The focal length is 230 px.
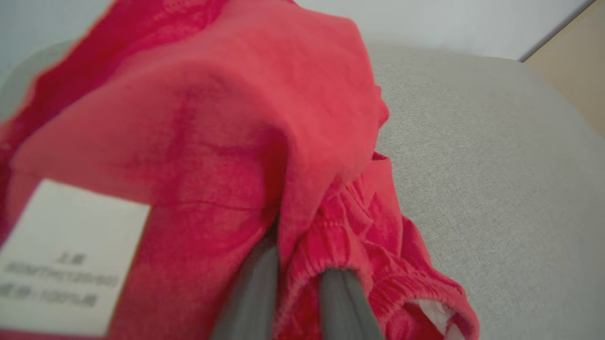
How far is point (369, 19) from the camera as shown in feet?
1.321

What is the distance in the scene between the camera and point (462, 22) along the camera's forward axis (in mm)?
438

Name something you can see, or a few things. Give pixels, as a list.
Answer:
- red clothing [212, 142]
- white label [71, 255]

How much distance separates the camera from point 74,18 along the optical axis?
277mm

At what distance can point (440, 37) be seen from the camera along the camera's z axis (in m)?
0.458

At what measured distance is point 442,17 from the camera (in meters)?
0.421

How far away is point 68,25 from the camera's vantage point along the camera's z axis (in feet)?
0.919
